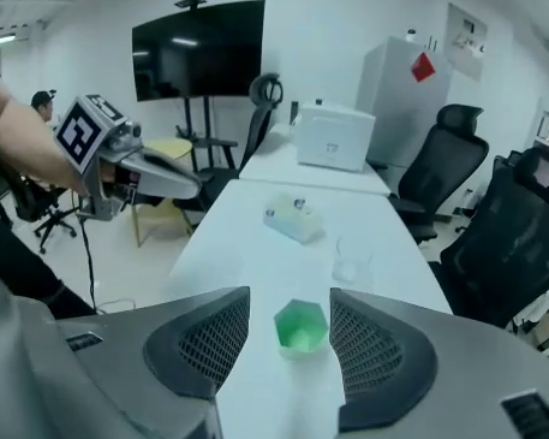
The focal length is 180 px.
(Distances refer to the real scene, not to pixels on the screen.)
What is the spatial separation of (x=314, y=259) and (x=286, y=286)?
0.346 feet

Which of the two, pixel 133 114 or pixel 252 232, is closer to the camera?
pixel 252 232

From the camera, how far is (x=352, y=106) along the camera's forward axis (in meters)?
1.67

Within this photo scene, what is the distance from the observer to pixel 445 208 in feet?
6.75

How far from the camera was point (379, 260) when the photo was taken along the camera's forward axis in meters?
0.44

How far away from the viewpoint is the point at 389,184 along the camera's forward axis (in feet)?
4.81

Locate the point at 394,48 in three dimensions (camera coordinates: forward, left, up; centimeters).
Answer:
(78.0, -82.9, 115.9)

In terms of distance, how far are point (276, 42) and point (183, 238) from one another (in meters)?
2.27

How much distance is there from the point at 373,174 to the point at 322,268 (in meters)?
0.66

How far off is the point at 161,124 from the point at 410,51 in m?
2.76

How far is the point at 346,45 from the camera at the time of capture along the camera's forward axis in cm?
129.4

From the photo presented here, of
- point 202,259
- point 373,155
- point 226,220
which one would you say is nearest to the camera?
point 202,259

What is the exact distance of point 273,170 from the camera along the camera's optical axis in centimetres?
80.1

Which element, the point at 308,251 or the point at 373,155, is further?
the point at 373,155

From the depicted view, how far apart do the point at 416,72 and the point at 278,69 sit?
1371mm

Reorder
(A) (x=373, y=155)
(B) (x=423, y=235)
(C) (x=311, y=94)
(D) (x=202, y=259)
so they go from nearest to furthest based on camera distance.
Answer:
(D) (x=202, y=259) → (B) (x=423, y=235) → (A) (x=373, y=155) → (C) (x=311, y=94)

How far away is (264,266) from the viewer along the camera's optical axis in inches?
16.64

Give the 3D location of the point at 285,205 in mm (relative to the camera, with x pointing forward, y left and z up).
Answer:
(474, -28, 38)

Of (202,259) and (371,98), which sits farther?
(371,98)

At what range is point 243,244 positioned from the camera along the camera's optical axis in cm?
47.0

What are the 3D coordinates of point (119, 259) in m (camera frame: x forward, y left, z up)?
(1.444, 1.479, -0.412)

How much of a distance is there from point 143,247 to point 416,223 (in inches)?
86.68

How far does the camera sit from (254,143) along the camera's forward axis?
91.4 centimetres
